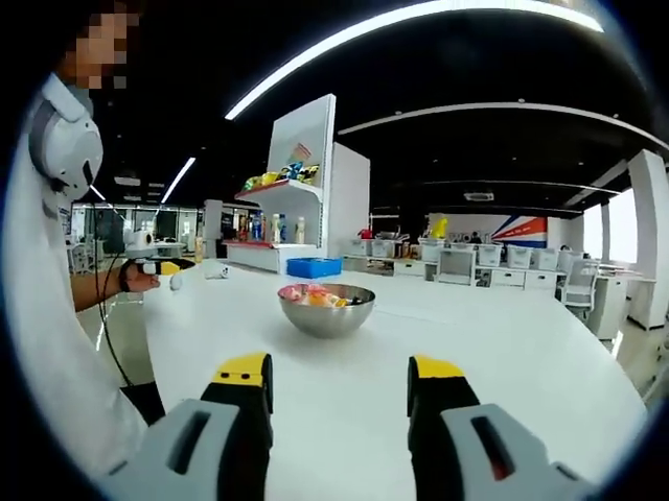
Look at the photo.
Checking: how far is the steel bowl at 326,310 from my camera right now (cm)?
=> 35.5 centimeters
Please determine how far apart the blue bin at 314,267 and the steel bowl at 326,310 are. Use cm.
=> 77.0 centimeters
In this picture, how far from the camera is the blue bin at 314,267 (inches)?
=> 43.9 inches
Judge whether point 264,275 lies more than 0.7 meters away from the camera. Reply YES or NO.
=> YES
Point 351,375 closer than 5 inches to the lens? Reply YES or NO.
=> NO
